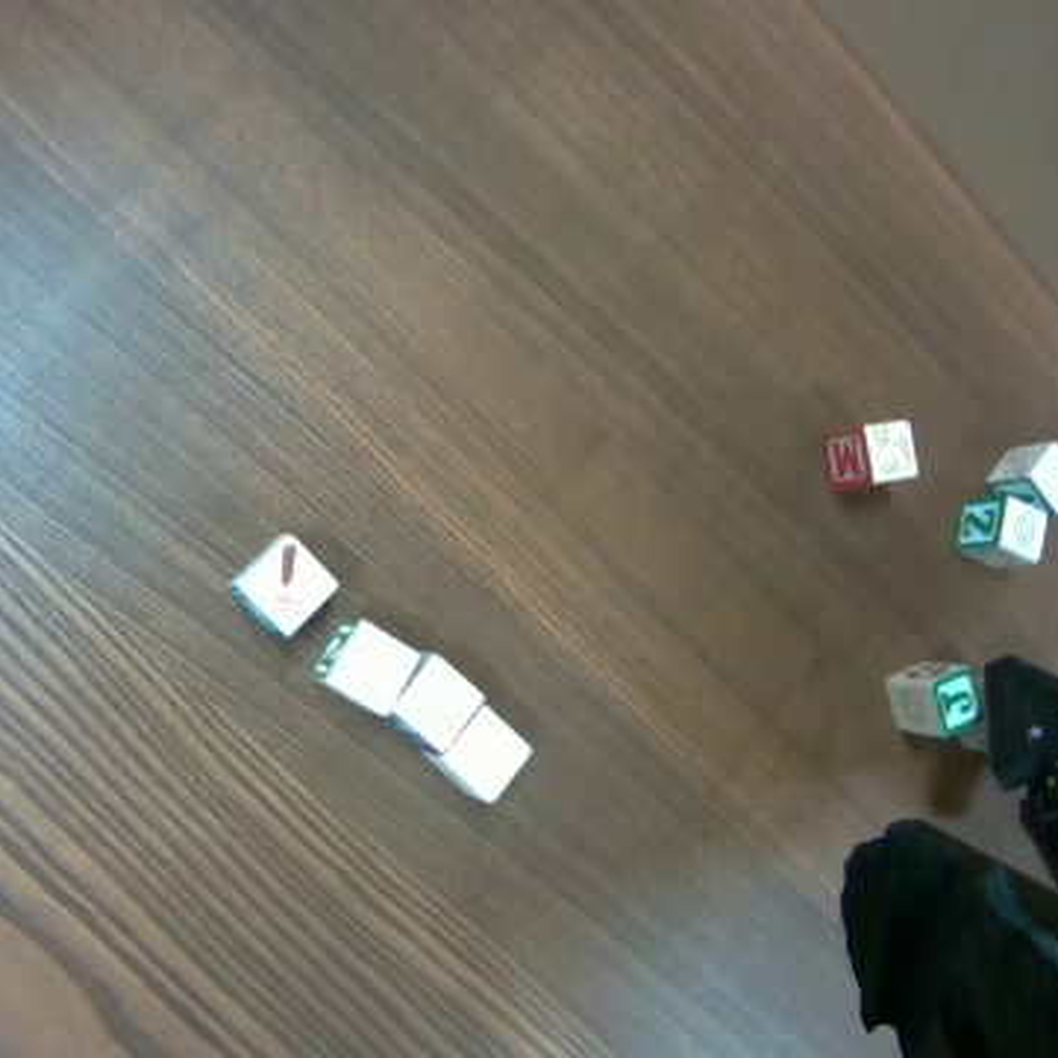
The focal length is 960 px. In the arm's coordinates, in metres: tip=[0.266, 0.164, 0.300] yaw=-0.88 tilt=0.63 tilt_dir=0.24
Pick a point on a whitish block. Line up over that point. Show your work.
Whitish block: pixel (365, 671)
Spot straight below the gripper: (186, 685)
Offset right in the image: about 0.070 m
Offset up in the image: about 0.007 m
Image right, in the arm's axes = (cos(yaw), sin(yaw)) = (cos(-0.88), sin(-0.88)) = (0.637, -0.771)
Image up, in the arm's axes = (-sin(yaw), cos(yaw)) = (0.771, 0.637)
Move = offset right * image right + offset up * image up = 0.070 * (0.637, -0.771) + 0.007 * (0.771, 0.637) = (0.050, -0.050) m
Target = tip + move = (0.266, 0.164) + (0.050, -0.050) = (0.316, 0.114) m
Distance to move = sqrt(0.050^2 + (-0.050)^2) = 0.071 m
Lined up already (within 0.02 m)? 0.071 >= 0.02, so no
